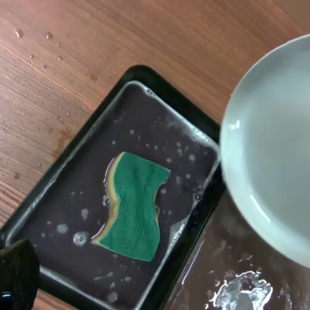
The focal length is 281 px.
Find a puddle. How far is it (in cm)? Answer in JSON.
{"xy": [240, 288], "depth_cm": 39.8}
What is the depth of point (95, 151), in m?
0.343
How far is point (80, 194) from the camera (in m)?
0.330
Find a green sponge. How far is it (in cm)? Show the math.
Pixel: (133, 205)
Edge pixels: (122, 255), (143, 159)
Size in the image = √((143 − 122)² + (255 − 159)²) = 98 px
Real size ≈ 12.1 cm
Depth = focal length × real size ÷ size in the image = 281 × 12.1 ÷ 98 = 34.7 cm
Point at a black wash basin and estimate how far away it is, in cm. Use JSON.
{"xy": [39, 214], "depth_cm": 30.9}
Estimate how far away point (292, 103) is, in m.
0.235
